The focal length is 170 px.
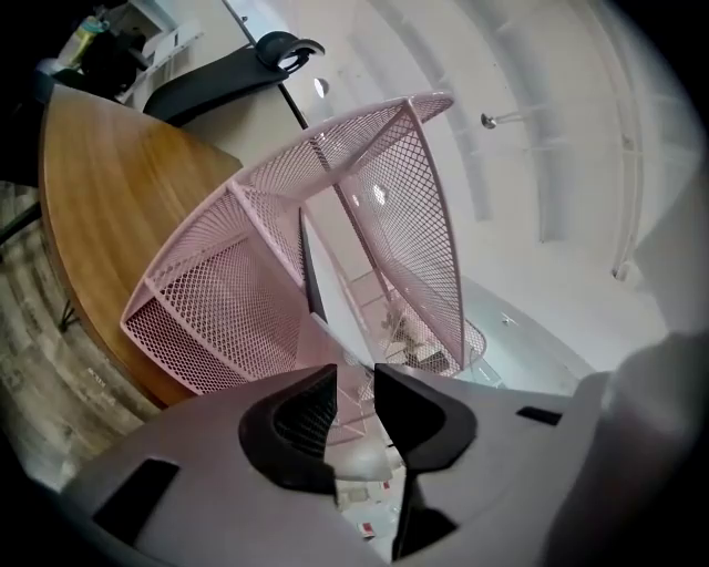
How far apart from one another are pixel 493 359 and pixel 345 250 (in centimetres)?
369.3

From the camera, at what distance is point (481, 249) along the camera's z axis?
2.276m

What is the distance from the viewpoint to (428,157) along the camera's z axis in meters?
0.065

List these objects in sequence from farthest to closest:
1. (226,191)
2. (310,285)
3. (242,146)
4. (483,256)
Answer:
1. (483,256)
2. (242,146)
3. (310,285)
4. (226,191)

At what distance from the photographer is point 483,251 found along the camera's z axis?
7.280ft

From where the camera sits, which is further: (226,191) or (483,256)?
(483,256)

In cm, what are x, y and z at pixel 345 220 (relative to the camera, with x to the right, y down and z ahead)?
(-4.2, -24.3, 63.7)

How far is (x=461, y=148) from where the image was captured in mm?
2285

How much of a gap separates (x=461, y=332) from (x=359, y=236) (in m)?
0.589

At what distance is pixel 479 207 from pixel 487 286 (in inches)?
78.07

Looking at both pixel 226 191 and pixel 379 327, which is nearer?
pixel 226 191

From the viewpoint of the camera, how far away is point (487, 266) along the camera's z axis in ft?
6.425

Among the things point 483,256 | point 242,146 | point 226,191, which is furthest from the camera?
point 483,256

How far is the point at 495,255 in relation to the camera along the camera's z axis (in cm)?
201.9

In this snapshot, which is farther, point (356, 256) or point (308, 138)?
point (356, 256)

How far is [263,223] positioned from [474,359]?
8.96 inches

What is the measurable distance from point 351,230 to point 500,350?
3.652 meters

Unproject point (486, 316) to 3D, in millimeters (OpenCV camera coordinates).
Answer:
(2609, 678, 2803)

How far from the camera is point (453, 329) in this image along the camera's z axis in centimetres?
13.7

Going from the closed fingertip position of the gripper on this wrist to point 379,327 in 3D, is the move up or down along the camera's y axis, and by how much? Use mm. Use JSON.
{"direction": "down", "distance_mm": 101}

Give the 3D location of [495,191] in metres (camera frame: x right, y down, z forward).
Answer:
(2.408, -1.574, 2.167)

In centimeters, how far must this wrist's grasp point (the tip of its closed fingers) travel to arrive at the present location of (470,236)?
347.3

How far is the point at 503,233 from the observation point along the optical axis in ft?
7.367

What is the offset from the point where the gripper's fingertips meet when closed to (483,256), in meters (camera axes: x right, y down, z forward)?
(1.909, -0.443, 2.033)

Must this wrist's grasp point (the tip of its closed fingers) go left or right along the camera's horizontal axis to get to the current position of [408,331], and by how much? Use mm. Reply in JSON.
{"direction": "right", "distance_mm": 159}

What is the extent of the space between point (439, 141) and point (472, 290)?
303.2cm

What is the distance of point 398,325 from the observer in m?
0.528
